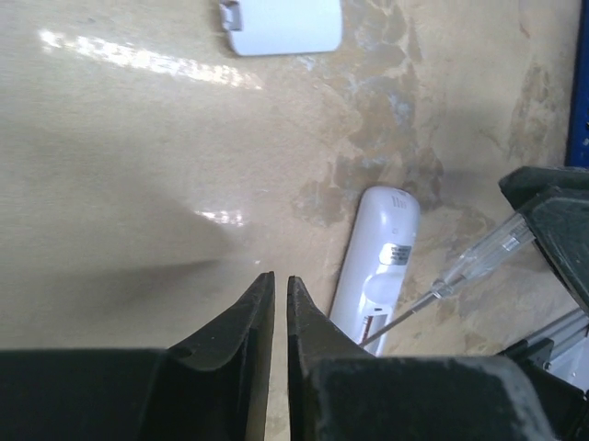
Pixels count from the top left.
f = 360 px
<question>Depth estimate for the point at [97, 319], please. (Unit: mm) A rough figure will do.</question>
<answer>140 millimeters</answer>
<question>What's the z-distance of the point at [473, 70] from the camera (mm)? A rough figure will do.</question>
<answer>239 millimeters</answer>
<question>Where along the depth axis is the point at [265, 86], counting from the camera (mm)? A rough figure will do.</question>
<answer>155 millimeters</answer>
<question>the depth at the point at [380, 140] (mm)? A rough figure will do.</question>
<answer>205 millimeters</answer>
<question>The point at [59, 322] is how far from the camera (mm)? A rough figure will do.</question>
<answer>132 millimeters</answer>
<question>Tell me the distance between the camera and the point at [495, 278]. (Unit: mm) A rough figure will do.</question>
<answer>351 millimeters</answer>
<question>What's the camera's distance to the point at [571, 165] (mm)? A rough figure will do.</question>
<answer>370 millimeters</answer>
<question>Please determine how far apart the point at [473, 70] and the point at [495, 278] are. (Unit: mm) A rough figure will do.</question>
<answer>208 millimeters</answer>
